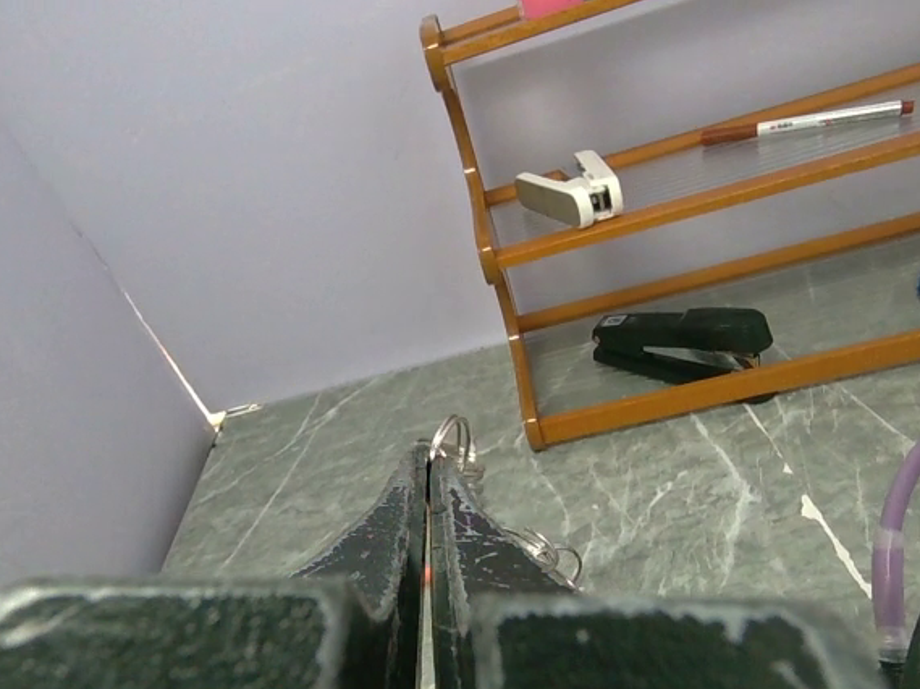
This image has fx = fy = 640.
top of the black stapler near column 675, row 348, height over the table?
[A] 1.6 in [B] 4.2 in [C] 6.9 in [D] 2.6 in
D
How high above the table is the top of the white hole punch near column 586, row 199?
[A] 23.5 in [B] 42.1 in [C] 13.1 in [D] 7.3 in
D
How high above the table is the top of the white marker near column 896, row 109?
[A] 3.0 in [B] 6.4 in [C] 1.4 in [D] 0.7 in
B
